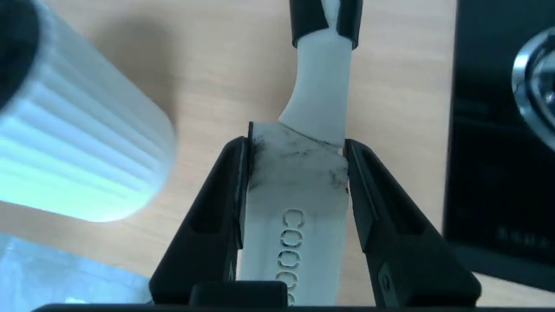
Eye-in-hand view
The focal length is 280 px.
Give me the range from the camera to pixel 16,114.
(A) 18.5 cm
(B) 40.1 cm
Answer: (A)
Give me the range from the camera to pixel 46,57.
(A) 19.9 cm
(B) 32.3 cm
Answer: (A)
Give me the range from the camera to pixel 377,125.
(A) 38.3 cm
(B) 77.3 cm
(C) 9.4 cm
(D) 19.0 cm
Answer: (A)
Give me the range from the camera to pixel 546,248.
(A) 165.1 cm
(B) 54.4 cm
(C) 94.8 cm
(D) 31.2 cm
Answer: (D)
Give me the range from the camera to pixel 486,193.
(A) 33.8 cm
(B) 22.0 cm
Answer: (A)
